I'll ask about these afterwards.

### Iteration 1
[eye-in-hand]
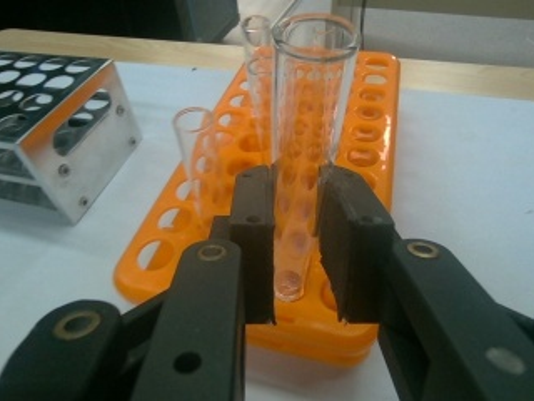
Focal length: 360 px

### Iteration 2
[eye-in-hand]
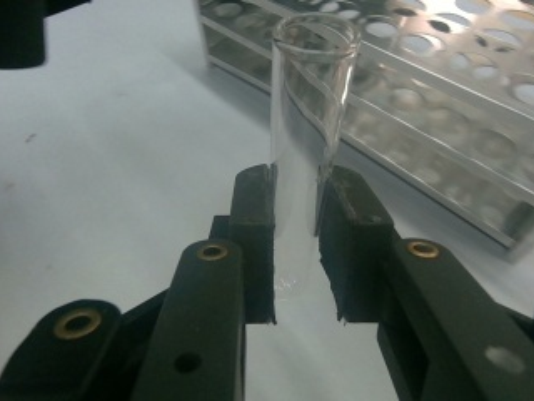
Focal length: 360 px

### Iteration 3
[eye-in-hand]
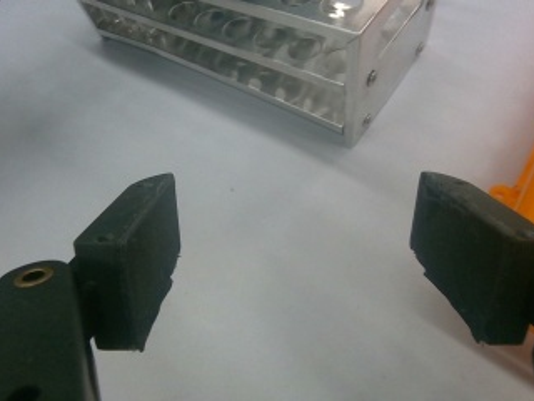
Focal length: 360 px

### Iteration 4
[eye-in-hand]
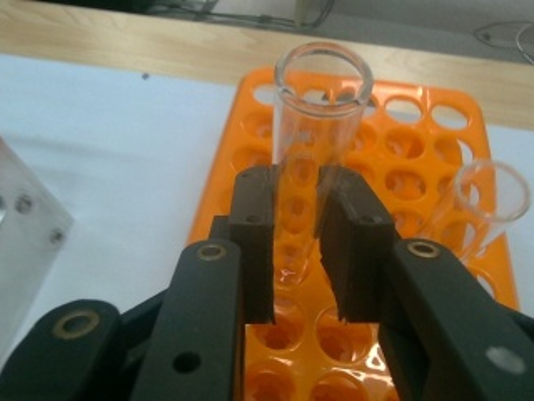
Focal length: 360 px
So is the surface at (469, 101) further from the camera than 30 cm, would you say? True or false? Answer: false
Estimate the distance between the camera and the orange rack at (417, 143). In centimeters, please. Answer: About 16.9 cm from the camera.
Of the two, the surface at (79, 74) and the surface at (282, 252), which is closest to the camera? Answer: The surface at (282, 252) sits closer.
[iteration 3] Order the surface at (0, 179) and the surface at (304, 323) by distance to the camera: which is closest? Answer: Pretty sure it's the surface at (304, 323).
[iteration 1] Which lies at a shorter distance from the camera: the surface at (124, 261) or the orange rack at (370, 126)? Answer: The surface at (124, 261) is closer to the camera.
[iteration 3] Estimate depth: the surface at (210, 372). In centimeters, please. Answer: Estimated at 16.2 cm.
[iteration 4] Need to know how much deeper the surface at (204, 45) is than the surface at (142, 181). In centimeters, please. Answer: Roughly 10.0 cm farther from the camera.
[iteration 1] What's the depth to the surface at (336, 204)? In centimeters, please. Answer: Its depth is about 8.5 cm.
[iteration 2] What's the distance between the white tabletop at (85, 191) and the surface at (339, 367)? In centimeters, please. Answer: They're about 16.7 cm apart.
